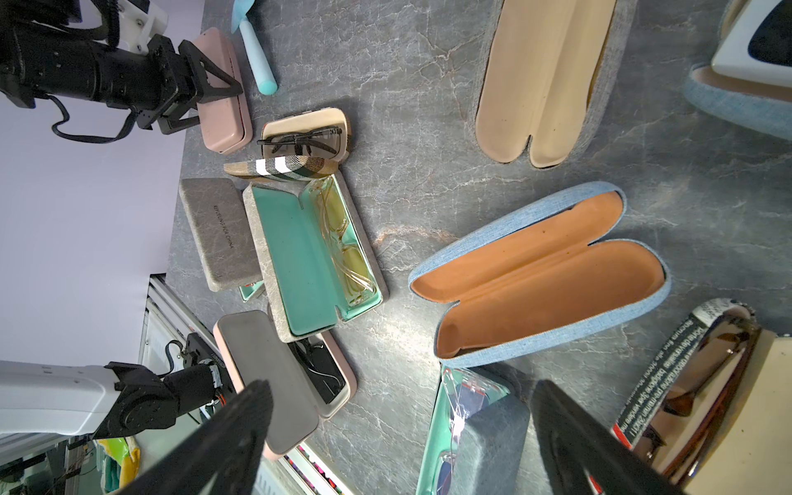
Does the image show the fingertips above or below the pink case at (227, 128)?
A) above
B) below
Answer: B)
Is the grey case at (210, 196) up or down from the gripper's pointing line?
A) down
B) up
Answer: A)
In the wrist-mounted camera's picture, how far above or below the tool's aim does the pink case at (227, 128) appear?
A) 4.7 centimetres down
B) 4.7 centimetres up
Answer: B)
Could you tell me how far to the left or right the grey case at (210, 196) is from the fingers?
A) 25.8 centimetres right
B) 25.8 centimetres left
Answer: B)
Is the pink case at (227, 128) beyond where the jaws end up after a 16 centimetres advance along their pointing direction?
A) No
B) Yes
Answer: B)
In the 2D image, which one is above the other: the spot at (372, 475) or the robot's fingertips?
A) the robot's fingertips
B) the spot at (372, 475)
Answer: A)
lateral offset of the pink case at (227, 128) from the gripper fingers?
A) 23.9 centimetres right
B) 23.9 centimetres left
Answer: B)
